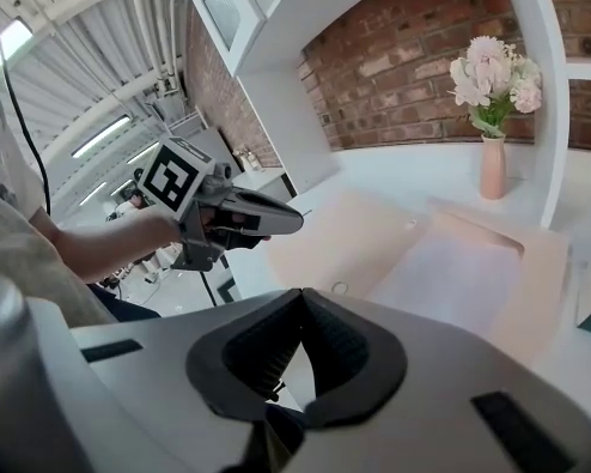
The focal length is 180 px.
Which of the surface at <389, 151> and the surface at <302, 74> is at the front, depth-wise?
The surface at <389, 151>.

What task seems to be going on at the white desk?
Someone seems to be using hand-held grippers to handle a pink folder-like item with white paper in it.

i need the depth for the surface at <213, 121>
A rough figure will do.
88 in.

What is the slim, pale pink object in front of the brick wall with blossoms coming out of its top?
A flower vase

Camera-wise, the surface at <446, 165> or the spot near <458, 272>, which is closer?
The spot near <458, 272>.

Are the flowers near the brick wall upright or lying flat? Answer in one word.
Upright

